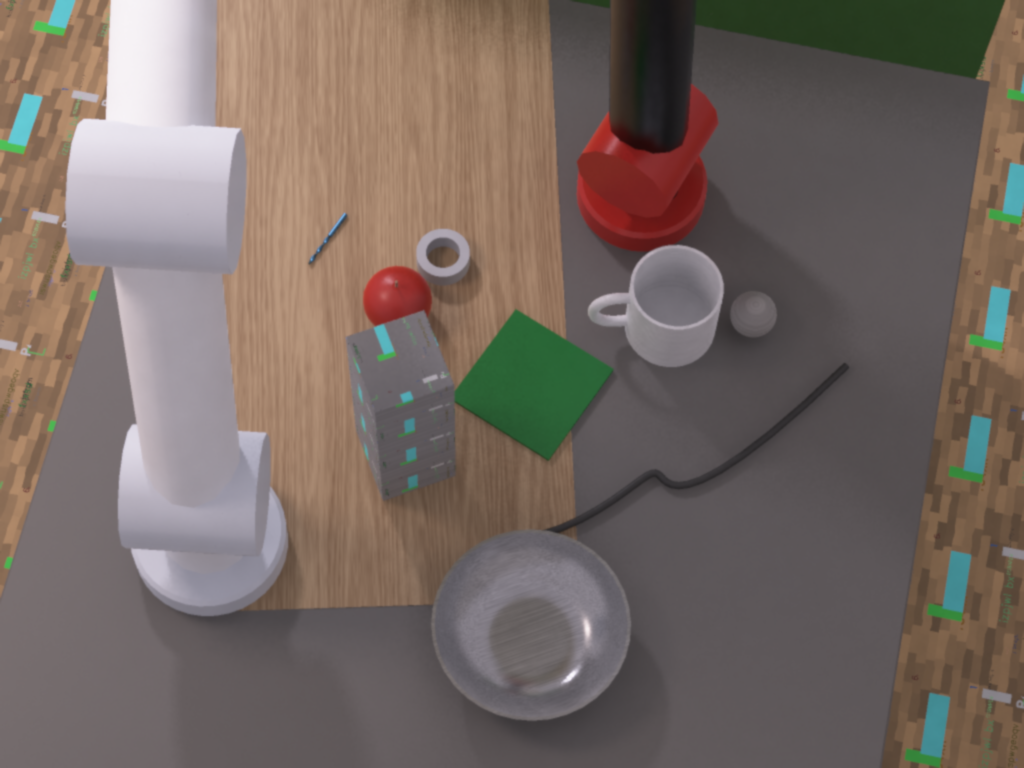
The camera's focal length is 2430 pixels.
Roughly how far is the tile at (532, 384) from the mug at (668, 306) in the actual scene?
0.5 feet
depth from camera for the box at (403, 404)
I'd say 6.6 feet.
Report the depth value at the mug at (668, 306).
The depth is 7.4 feet.
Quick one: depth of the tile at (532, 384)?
I'd say 7.3 feet.
